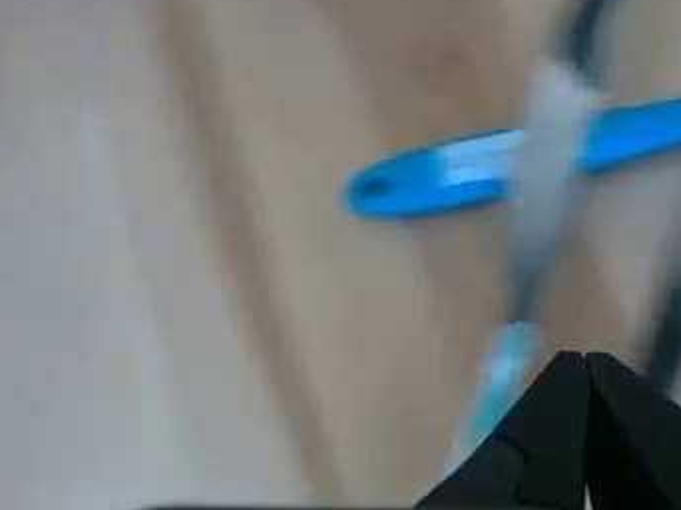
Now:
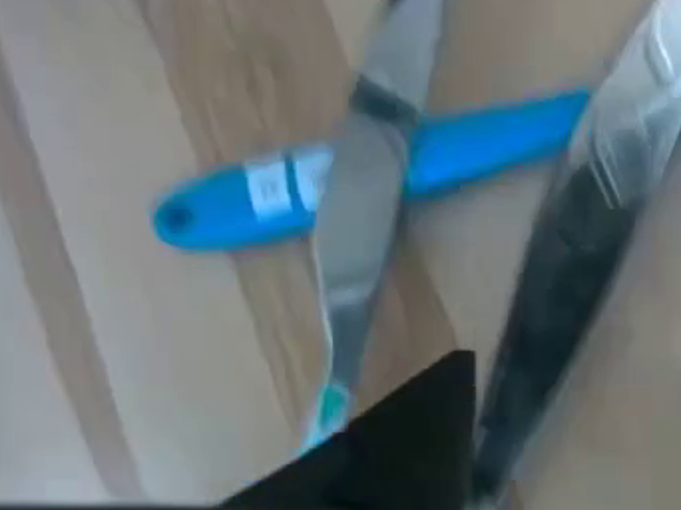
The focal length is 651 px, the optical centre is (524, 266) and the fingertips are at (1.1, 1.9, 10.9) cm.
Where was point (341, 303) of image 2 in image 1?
[523, 257]
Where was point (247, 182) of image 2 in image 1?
[434, 160]
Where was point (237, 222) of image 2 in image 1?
[426, 190]
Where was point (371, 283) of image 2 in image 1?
[550, 240]
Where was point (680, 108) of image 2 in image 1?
out of view
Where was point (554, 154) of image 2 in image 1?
out of view
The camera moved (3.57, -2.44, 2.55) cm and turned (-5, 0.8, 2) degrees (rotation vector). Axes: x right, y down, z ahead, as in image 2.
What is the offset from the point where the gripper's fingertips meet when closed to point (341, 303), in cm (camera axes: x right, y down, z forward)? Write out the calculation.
In image 1: (523, 257)
Lens distortion: small
Corrected for the turn = (523, 257) rotated by (5, -0.8, -2) degrees = (513, 200)
Shift in x = 513 - 341 = 172 px
Pixels from centre = 513 - 524 = -11 px
Depth = (focal length * move right - pixels from centre * move ahead) / shift = (651 * 3.57 - (-11) * 2.55) / 172 = (2324.07 - (-28.05)) / 172 = 2352.12 / 172 = 13.7 cm
Right of the camera = (x - centre x) * depth / focal length = (341 - 524) * 13.7 / 651 = -3.9 cm
Down from the camera = (y - centre y) * depth / focal length = (303 - 266) * 13.7 / 651 = 0.8 cm
From the fingertips = (right, down, depth) - fingertips = (-3.9, 0.8, 13.7) - (1.1, 1.9, 10.9) = (-5.0, -1.1, 2.8) cm
Between the fingers? no
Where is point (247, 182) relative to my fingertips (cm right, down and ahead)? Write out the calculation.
In image 1: (434, 160)
Lens distortion: small
Corrected for the turn = (434, 160) rotated by (5, -0.8, -2) degrees = (418, 104)
Shift in x = 418 - 247 = 171 px
Pixels from centre = 418 - 524 = -106 px
Depth = (focal length * move right - pixels from centre * move ahead) / shift = (651 * 3.57 - (-106) * 2.55) / 171 = (2324.07 - (-270.3)) / 171 = 2594.37 / 171 = 15.2 cm
Right of the camera = (x - centre x) * depth / focal length = (247 - 524) * 15.2 / 651 = -6.5 cm
Down from the camera = (y - centre y) * depth / focal length = (182 - 266) * 15.2 / 651 = -2.0 cm
From the fingertips = (right, down, depth) - fingertips = (-6.5, -2.0, 15.2) - (1.1, 1.9, 10.9) = (-7.6, -3.9, 4.3) cm
Between the fingers? no
